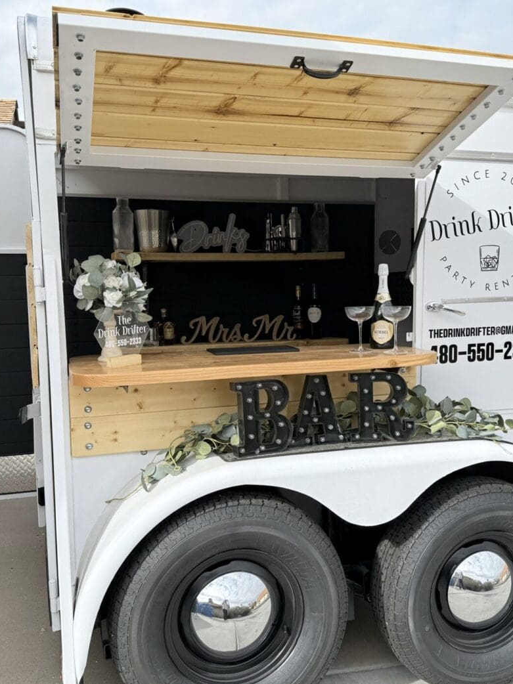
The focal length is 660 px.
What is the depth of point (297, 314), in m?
3.846
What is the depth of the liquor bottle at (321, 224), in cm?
368.9
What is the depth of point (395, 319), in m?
2.682
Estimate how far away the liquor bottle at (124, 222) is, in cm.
327.0
